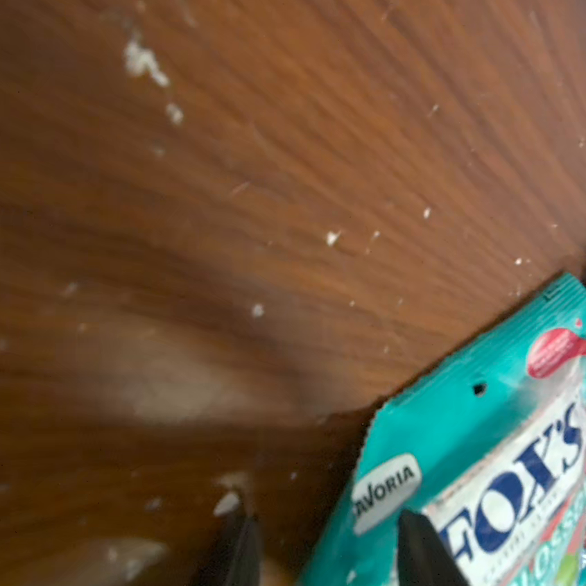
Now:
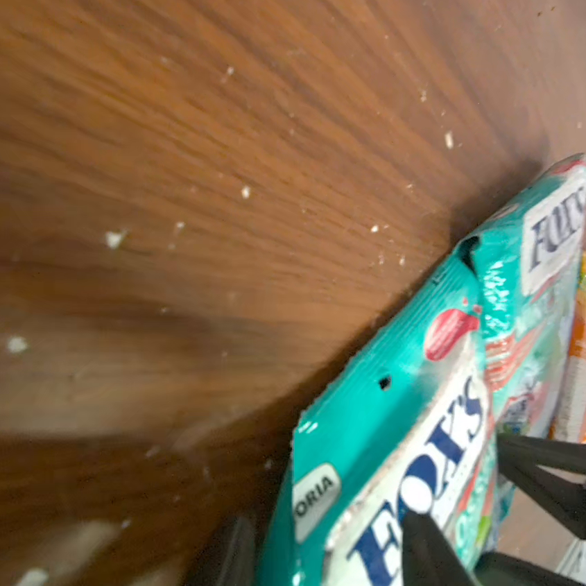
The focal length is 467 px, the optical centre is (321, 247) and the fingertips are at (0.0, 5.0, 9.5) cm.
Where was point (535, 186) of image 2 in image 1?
out of view
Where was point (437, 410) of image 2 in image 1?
[533, 430]
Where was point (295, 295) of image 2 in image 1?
[446, 310]
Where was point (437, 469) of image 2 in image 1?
[524, 490]
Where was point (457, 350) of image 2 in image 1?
[562, 372]
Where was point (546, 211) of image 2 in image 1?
out of view
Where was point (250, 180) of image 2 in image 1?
[431, 203]
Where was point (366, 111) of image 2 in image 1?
[531, 152]
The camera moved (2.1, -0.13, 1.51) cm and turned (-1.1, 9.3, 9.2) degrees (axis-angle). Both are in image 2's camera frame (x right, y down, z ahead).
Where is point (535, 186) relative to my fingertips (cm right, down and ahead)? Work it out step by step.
Match in image 1: out of view, so can't triangulate
Depth ≈ 21.3 cm
Right of the camera ≈ 9.8 cm
Down from the camera ≈ -2.6 cm
Offset = (right, down, depth) - fingertips = (9.8, -2.6, 21.3) - (0.0, 5.0, 9.5) = (9.8, -7.6, 11.8) cm
Would the fingertips close on that exact spot? no
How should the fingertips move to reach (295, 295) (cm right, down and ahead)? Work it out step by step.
Match in image 1: (446, 310)
Lens distortion: small
With the camera's turn undone = (446, 310) rotated by (1.1, -9.3, -9.2) degrees = (375, 285)
Disparity in x = 375 - 295 = 80 px
Pixels from centre = 375 - 321 = 54 px
Depth = (focal length · move right - pixels from centre · move ahead) / disparity = (467 · 2.1 - 54 · 1.51) / 80 = (980.7 - 81.54) / 80 = 899.16 / 80 = 11.2 cm
Right of the camera = (x - centre x) · depth / focal length = (295 - 321) · 11.2 / 467 = -0.6 cm
Down from the camera = (y - centre y) · depth / focal length = (295 - 247) · 11.2 / 467 = 1.2 cm
Offset = (right, down, depth) - fingertips = (-0.6, 1.2, 11.2) - (0.0, 5.0, 9.5) = (-0.6, -3.8, 1.7) cm
Would the fingertips close on that exact spot? no
